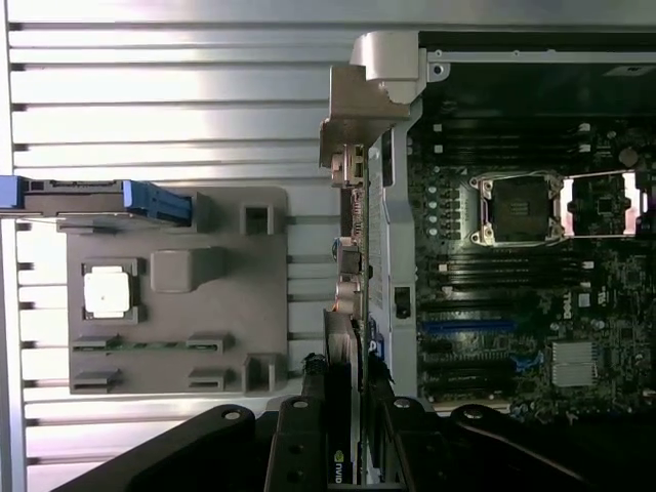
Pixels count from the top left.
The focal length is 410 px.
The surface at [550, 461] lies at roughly 8.0 centimetres from the camera.
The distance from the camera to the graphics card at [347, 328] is 14.8 centimetres.
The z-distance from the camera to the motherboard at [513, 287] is 40.6 centimetres.
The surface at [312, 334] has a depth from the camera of 42.1 centimetres.
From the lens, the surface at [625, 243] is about 41.3 centimetres away.
